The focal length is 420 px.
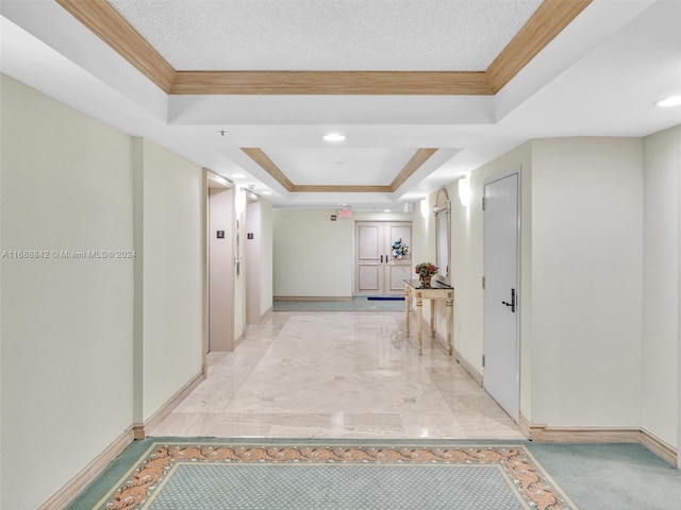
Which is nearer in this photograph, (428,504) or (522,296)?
(428,504)

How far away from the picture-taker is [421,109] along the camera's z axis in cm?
279

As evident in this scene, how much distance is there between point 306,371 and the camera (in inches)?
197

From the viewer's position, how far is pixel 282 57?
2.51 metres

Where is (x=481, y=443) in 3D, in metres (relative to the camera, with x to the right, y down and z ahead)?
(1.07, 1.43, 3.19)

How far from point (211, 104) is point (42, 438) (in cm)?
219

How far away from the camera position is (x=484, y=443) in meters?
3.19

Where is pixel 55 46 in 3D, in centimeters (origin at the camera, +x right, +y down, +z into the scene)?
(-117, -86, 173)

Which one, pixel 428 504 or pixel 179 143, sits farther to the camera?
pixel 179 143

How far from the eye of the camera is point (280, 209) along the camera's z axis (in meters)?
11.2

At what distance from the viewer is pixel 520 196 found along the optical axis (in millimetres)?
3459

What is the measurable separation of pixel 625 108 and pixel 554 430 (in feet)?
7.75

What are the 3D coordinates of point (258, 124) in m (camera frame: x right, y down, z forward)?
(-0.55, -0.87, 2.81)

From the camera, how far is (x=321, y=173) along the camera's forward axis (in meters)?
6.78

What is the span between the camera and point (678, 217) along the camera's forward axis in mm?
2887

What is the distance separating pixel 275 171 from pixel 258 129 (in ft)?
10.5

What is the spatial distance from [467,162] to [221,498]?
3.55 metres

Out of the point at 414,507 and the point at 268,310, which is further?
the point at 268,310

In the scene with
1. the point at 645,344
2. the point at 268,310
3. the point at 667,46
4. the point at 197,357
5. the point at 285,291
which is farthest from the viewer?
the point at 285,291

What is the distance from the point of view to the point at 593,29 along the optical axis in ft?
5.59

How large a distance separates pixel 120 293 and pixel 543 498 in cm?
310

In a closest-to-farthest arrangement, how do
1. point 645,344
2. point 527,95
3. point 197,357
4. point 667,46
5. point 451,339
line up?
point 667,46, point 527,95, point 645,344, point 197,357, point 451,339

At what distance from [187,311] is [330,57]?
291cm
